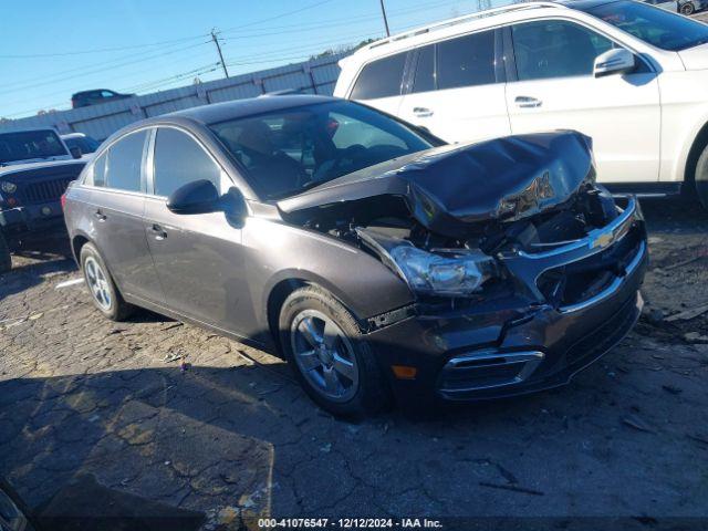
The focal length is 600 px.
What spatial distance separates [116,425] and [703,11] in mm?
28738

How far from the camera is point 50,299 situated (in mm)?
7039

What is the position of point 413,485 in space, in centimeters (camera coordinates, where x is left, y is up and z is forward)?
(-27, -99, 270)

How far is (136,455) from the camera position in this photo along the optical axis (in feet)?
11.0

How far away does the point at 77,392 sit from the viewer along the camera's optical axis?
429 cm

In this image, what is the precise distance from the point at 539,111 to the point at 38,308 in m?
5.79

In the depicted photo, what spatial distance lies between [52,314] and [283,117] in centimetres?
384

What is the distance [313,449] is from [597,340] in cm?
153

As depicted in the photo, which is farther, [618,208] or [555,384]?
[618,208]

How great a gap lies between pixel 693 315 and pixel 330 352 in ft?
7.67

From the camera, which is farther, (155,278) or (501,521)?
(155,278)

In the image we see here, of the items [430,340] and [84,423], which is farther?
[84,423]

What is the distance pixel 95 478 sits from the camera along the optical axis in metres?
3.21

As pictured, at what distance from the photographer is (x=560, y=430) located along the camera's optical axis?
2893mm

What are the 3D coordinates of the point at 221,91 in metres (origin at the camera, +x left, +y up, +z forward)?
(5.94, 7.83, 27.02)

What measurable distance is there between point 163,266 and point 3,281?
18.3 feet

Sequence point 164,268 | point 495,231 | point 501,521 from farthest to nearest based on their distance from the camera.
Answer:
point 164,268 > point 495,231 > point 501,521

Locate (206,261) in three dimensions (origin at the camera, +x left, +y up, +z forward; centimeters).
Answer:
(93, 2, 380)

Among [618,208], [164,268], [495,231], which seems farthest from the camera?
[164,268]

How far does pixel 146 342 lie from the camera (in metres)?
5.03

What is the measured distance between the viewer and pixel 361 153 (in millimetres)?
4082

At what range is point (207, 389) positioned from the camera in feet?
13.0

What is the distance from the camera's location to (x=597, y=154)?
5.52m
